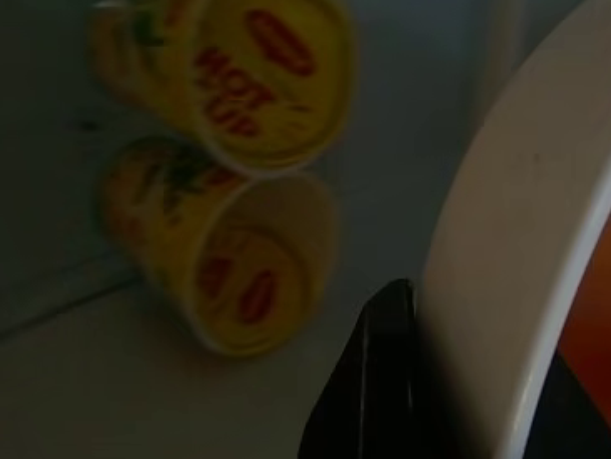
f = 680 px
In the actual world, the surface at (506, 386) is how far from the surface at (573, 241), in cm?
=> 1.5 cm.
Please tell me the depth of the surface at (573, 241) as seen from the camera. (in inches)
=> 2.3 in.
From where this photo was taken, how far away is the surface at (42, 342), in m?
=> 0.347 m.
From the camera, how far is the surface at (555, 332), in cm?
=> 6.0 cm.
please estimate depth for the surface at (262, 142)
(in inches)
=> 11.7 in.
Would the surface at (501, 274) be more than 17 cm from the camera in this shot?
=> No.
